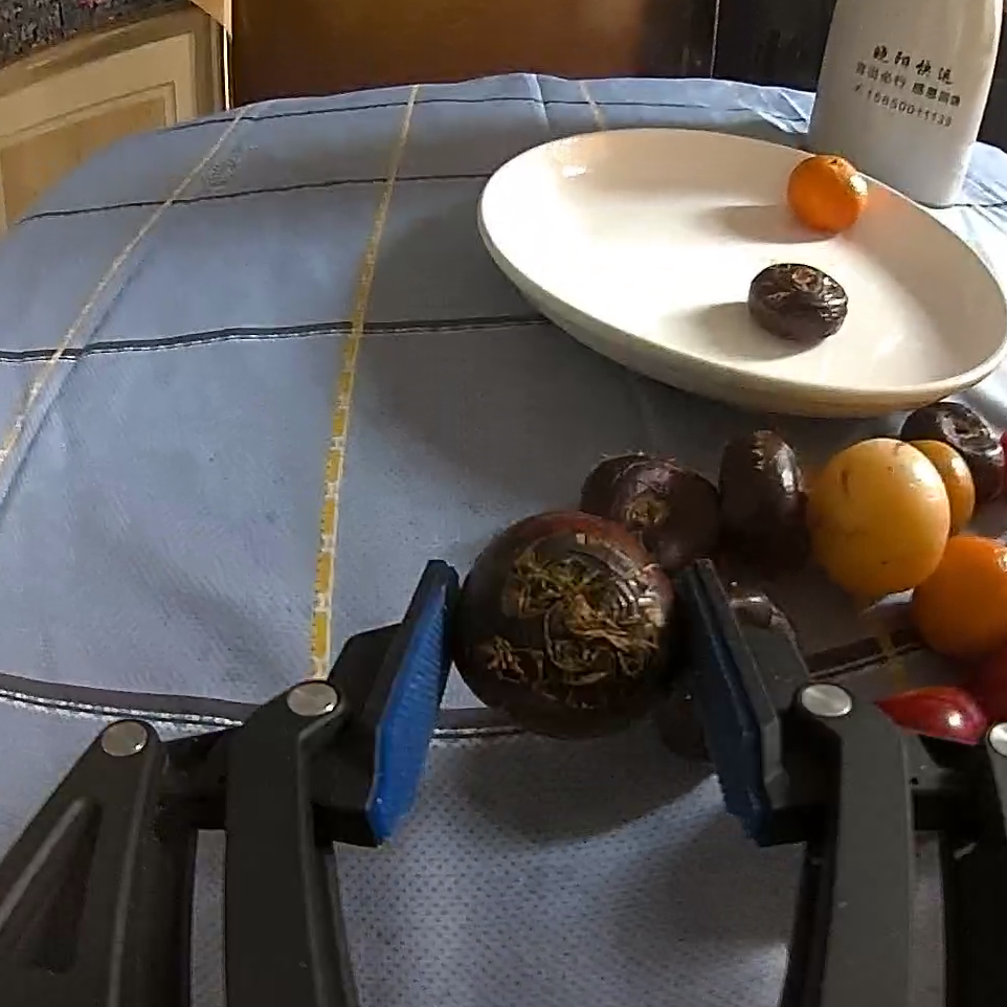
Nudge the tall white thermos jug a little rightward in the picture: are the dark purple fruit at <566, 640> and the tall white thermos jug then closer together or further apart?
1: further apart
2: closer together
1
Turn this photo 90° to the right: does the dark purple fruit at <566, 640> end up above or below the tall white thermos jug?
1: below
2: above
2
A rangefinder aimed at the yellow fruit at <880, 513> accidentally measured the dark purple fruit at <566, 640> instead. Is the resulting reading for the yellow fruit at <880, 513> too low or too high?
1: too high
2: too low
2
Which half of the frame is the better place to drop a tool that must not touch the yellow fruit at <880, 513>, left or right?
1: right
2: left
2
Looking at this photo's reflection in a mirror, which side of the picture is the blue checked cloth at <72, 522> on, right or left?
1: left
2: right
2
